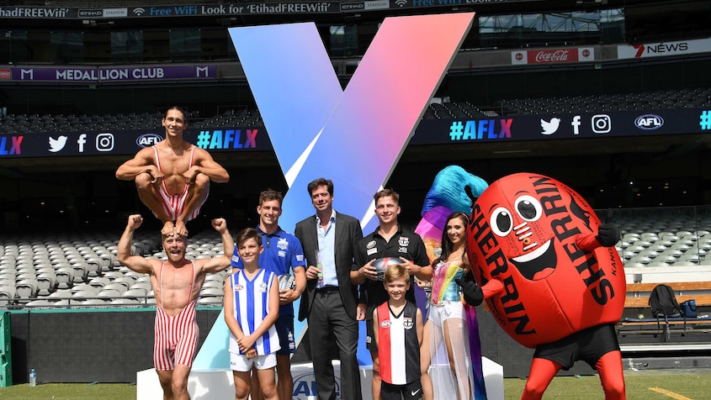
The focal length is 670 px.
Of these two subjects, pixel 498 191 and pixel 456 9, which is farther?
pixel 456 9

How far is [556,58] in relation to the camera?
25.5 m

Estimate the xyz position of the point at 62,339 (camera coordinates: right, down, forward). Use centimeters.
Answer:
(-387, 184, 887)

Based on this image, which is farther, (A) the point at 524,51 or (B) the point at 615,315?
(A) the point at 524,51

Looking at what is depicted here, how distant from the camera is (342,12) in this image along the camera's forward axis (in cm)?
2554

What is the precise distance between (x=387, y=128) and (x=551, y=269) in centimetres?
298

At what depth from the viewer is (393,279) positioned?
188 inches

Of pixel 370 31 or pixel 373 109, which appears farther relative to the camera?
pixel 370 31

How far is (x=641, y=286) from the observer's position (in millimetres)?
13061

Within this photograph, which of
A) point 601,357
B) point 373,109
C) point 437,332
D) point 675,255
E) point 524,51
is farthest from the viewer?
point 524,51

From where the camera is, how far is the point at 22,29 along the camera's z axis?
1059 inches

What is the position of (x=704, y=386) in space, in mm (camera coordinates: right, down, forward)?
(4046, 2159, 7798)

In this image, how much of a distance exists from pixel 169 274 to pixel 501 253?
2497 millimetres

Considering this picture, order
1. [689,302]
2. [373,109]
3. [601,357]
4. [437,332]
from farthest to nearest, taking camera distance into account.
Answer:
[689,302] > [373,109] > [437,332] > [601,357]

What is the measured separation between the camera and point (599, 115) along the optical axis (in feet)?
60.7

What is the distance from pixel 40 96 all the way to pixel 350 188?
78.0ft

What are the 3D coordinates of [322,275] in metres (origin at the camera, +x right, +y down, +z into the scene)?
(-0.25, 0.58, 5.20)

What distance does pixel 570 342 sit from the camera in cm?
432

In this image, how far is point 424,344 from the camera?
5.05 metres

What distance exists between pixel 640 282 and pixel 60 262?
507 inches

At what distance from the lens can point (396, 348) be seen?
483 cm

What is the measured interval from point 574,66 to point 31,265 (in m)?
19.9

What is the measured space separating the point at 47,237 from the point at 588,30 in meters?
20.7
